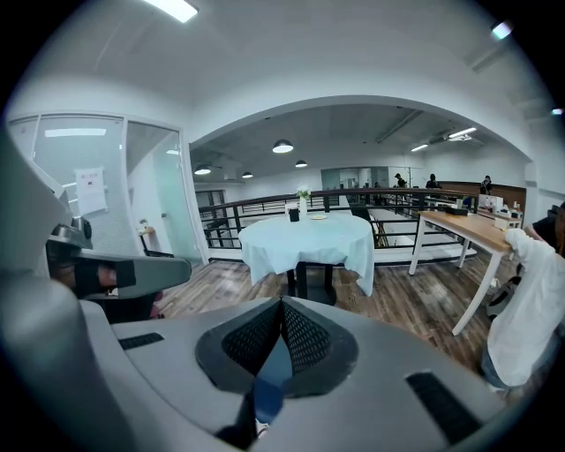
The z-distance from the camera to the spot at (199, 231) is 2.00 m.
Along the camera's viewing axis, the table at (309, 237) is 0.72 m out.
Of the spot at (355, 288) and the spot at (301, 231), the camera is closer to the spot at (301, 231).
